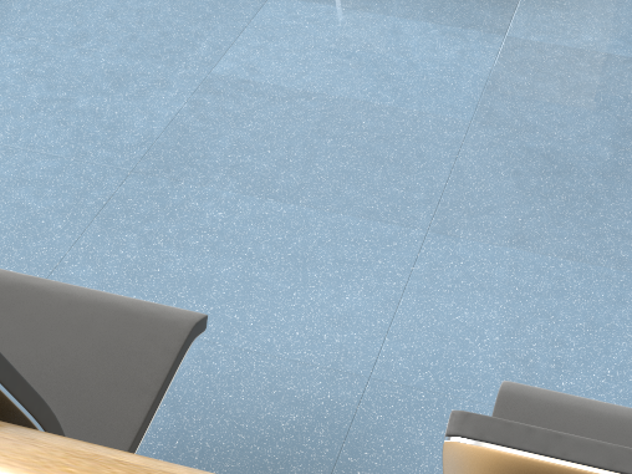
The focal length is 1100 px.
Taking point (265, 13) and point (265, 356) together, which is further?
point (265, 13)

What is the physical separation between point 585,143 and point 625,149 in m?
0.10

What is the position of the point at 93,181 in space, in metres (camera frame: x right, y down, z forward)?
(-0.53, -0.13, 2.69)

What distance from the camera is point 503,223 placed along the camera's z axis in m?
2.56

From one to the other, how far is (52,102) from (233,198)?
0.64 meters

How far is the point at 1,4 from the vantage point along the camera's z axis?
133 inches

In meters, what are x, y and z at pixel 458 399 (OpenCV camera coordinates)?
(0.28, 0.32, 2.13)

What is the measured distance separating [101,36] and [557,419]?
83.1 inches

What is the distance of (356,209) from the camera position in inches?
102

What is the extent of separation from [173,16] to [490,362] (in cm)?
164

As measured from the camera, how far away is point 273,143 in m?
2.82

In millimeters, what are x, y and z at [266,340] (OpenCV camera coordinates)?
(-99, 211, 2263)

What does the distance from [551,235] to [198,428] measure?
0.96 meters

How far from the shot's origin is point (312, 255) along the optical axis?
2473 mm

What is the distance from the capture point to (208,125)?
288cm

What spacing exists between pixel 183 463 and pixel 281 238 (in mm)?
667

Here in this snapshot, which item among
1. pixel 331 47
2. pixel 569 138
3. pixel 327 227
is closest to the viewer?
pixel 327 227

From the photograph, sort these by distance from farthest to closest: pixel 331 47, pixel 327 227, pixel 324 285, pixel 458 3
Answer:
pixel 458 3, pixel 331 47, pixel 327 227, pixel 324 285

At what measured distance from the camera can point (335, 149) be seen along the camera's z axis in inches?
110

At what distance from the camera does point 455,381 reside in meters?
2.17

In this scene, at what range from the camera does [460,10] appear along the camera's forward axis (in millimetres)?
3388

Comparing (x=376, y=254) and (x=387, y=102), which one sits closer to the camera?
(x=376, y=254)

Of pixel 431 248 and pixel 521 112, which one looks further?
pixel 521 112
